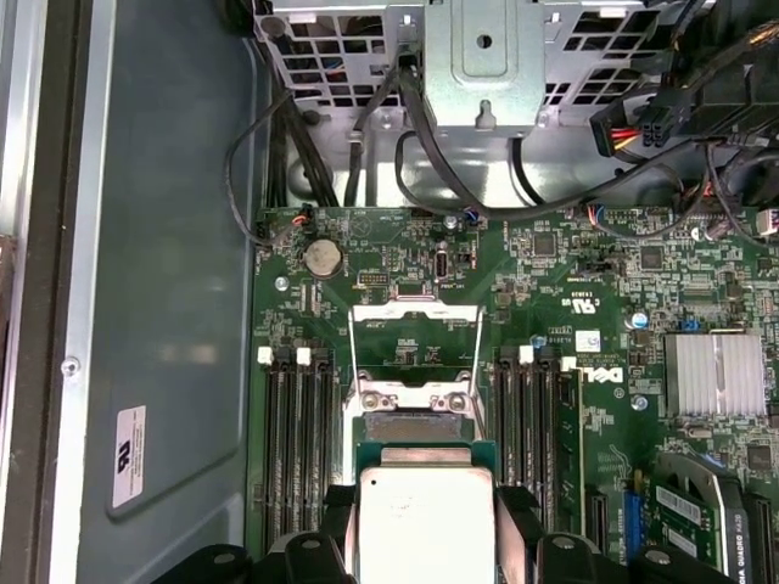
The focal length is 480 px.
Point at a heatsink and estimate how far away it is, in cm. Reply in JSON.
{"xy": [713, 372], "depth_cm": 24.6}
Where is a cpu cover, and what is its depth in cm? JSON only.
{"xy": [414, 310], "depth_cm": 26.7}
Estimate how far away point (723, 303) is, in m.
0.258
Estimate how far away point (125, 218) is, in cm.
14.6
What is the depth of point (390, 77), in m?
0.245
